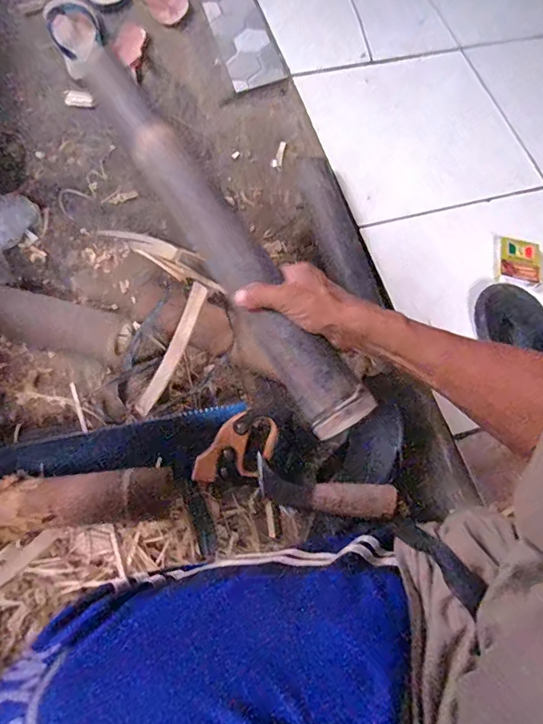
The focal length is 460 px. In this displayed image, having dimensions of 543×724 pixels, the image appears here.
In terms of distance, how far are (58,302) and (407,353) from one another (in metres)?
0.629

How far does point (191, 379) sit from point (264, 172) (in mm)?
450

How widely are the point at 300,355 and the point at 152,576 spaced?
239 mm

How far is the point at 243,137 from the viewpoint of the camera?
37.54 inches

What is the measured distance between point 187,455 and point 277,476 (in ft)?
0.451

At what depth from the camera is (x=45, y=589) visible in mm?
631

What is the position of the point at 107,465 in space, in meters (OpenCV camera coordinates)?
(-0.238, 0.151, 0.673)

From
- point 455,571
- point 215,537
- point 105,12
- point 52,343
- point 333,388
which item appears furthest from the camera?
point 105,12

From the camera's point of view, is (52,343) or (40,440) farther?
(52,343)

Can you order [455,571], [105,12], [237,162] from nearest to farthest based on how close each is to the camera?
[455,571] → [237,162] → [105,12]

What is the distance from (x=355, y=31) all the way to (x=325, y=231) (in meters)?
0.596

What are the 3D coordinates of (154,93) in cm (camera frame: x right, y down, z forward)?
(-25.1, -57.8, 99.8)

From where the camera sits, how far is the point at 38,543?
0.650 m

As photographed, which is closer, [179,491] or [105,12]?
[179,491]

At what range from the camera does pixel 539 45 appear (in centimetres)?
116.7

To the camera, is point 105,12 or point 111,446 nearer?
point 111,446

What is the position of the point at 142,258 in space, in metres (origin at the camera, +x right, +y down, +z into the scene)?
(-0.234, -0.188, 0.839)

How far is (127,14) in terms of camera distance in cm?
105.7

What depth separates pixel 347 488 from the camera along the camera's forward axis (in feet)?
2.128

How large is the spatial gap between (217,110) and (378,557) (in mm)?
941

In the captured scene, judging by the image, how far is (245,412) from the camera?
0.695 metres

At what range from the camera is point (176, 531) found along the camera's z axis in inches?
25.97

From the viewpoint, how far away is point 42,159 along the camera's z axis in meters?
0.894
